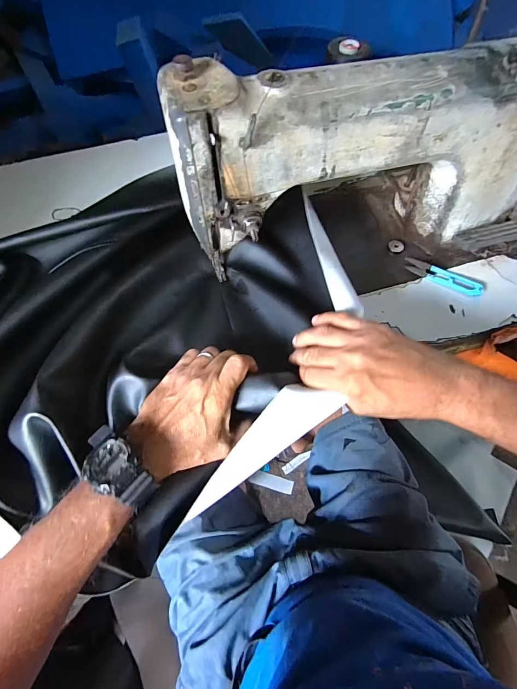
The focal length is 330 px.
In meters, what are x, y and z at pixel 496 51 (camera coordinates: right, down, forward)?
(0.210, -0.259, 0.290)

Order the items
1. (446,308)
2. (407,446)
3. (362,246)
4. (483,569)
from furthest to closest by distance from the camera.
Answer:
(407,446) > (483,569) > (362,246) > (446,308)

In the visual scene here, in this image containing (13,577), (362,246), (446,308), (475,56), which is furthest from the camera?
(362,246)

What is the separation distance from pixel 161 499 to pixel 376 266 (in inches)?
15.79

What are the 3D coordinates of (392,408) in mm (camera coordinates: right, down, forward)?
(121, 57, 302)

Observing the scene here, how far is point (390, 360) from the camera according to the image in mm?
305

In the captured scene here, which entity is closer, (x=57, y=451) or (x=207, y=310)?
(x=57, y=451)

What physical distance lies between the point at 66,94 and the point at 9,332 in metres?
1.83

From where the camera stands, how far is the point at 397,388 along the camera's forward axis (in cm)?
29.9

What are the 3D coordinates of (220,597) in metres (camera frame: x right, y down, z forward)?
(-0.051, 0.349, 0.467)

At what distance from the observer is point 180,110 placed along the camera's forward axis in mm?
241

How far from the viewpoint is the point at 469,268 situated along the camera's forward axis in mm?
463

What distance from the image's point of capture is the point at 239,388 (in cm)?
34.9

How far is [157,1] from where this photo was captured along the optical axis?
1428 mm

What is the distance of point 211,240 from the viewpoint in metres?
0.36

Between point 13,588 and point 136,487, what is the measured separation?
0.11 meters

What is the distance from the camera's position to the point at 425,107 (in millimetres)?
285

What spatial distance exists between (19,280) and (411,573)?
25.67 inches

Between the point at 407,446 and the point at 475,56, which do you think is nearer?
the point at 475,56

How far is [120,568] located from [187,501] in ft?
0.38

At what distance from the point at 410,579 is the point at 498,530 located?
746 mm

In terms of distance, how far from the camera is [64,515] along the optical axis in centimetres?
28.5
